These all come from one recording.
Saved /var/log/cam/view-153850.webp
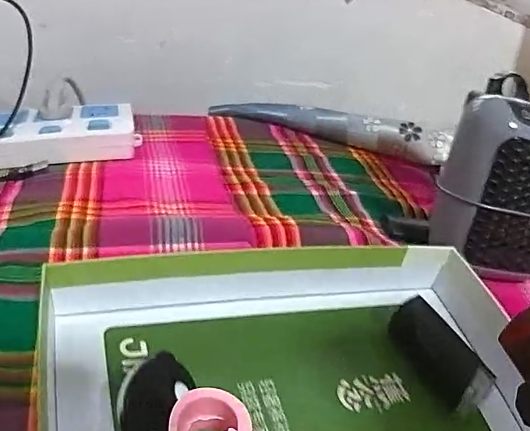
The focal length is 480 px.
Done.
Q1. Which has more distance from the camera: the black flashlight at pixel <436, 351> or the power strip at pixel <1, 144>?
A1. The power strip

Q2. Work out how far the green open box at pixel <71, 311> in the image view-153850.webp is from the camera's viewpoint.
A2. 23 centimetres

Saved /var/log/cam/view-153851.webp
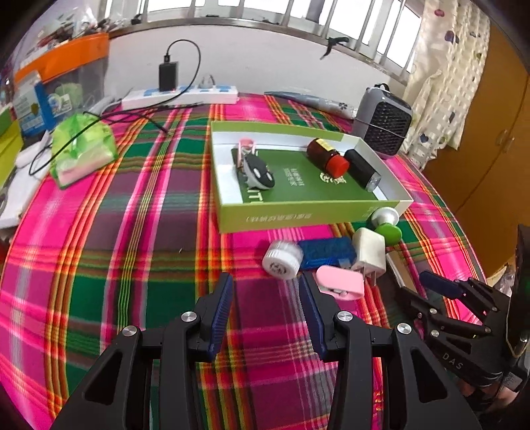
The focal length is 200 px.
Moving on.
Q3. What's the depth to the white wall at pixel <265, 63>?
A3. 48 centimetres

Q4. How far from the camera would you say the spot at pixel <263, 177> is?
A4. 20 centimetres

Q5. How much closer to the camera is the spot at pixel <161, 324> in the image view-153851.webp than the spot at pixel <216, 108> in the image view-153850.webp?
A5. 40 centimetres

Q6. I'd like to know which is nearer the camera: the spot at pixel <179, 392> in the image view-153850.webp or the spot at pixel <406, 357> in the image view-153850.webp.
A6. The spot at pixel <179, 392> in the image view-153850.webp

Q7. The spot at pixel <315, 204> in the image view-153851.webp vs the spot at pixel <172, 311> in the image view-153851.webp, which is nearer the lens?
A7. The spot at pixel <172, 311> in the image view-153851.webp

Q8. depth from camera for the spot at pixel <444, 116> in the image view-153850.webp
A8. 74 centimetres

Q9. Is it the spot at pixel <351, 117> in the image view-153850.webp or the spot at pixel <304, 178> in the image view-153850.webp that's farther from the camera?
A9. The spot at pixel <351, 117> in the image view-153850.webp

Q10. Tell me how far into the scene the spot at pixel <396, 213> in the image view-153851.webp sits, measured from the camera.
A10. 19 centimetres

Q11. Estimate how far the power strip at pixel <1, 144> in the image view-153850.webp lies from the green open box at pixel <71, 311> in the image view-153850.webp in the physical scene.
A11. 20 centimetres

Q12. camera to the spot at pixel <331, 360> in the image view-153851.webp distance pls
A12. 6 centimetres

